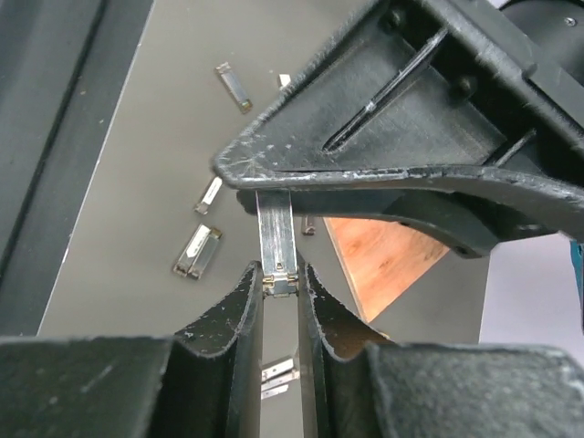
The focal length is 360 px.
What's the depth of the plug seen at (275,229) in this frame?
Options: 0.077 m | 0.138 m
0.138 m
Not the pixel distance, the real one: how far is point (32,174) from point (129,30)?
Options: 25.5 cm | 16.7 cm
16.7 cm
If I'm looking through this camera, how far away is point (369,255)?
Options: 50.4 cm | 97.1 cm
50.4 cm
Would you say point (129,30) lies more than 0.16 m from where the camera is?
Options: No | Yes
Yes
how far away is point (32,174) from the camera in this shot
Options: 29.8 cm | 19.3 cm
29.8 cm
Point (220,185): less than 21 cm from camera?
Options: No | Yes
No
